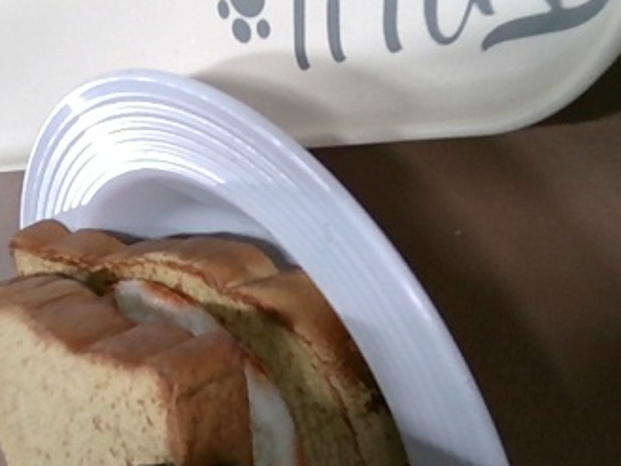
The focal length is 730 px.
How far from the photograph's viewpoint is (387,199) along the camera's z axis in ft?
0.584

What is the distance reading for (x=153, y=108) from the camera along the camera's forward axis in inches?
7.15

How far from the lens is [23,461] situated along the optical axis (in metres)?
0.207

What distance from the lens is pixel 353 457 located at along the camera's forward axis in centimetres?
16.2

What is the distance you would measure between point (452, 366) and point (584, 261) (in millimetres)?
34

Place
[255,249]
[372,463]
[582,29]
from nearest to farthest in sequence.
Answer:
[582,29] → [372,463] → [255,249]

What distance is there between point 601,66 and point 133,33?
0.151 metres

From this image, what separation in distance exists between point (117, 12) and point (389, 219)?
119mm

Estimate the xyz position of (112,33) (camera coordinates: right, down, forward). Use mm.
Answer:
(-66, -67, 238)

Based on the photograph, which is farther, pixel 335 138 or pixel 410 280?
pixel 335 138

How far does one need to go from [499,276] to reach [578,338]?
0.066 ft

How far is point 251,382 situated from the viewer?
0.560ft

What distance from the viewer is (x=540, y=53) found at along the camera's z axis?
136mm

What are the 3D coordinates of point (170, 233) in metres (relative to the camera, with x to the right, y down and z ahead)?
(-0.042, 0.000, 0.214)

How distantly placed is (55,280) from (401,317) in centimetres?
11.2

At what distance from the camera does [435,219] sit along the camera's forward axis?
0.558 feet

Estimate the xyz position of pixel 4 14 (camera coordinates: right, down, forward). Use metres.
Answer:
(-0.127, -0.091, 0.292)

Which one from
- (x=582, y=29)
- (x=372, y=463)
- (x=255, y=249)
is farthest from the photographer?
(x=255, y=249)

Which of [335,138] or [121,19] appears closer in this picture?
[335,138]

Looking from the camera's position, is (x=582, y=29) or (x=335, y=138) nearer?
(x=582, y=29)

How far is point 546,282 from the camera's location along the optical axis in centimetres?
15.5

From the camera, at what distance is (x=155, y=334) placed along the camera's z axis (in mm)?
168

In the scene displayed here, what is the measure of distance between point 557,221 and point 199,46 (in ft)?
0.367
